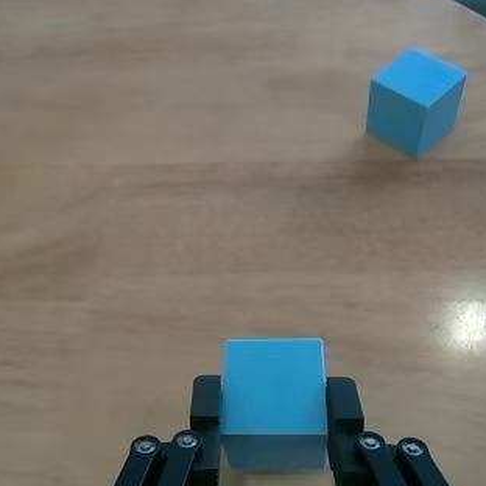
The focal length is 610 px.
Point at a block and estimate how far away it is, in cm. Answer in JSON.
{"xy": [415, 100], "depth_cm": 25.6}
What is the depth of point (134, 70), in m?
0.334
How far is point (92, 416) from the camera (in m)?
0.215
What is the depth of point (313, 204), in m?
0.265
